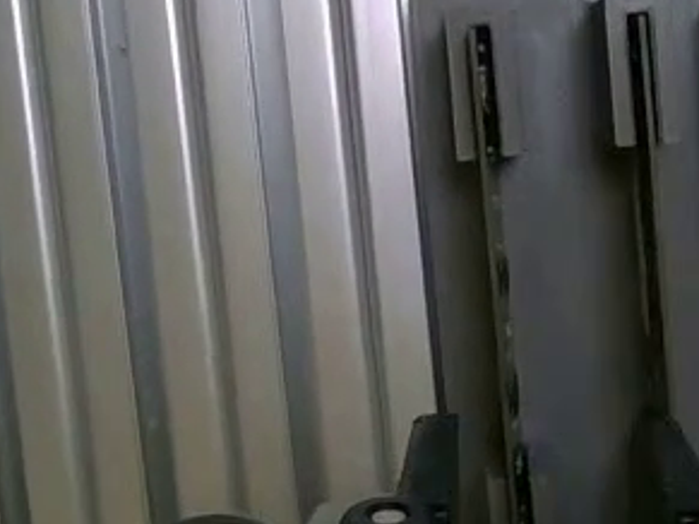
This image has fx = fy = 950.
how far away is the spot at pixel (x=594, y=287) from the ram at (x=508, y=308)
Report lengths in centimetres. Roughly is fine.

2 cm.

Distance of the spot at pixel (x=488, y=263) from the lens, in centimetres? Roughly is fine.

22 cm.

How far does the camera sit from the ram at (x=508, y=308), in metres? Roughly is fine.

0.24 m.

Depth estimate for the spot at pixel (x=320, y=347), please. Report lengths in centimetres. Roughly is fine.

25 cm.

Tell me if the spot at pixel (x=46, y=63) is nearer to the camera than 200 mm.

No.

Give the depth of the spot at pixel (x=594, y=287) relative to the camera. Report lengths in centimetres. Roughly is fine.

24 cm.

